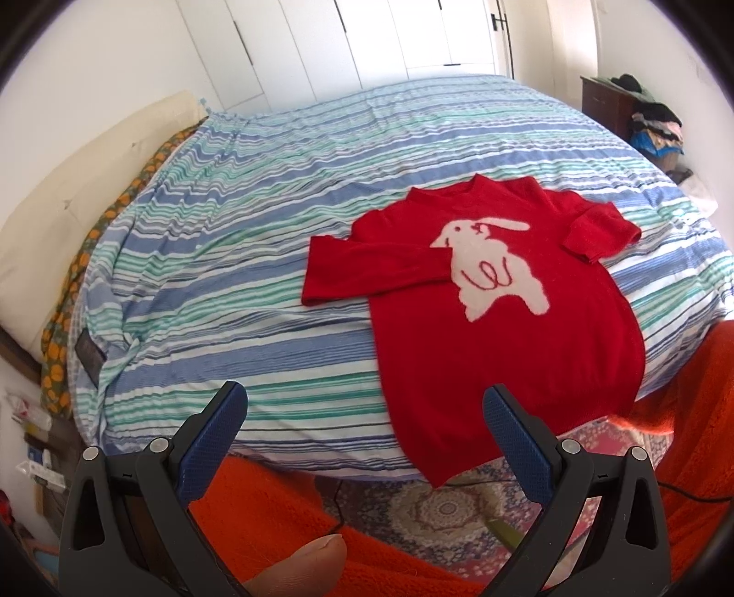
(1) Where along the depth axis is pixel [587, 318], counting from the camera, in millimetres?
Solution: 268 mm.
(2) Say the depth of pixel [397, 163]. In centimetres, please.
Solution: 62.5 cm.
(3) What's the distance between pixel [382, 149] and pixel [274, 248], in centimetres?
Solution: 42.1 cm.
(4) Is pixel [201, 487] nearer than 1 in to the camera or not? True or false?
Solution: False.
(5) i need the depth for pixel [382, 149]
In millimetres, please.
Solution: 697 mm.
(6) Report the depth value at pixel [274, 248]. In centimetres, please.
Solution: 53.5 cm.
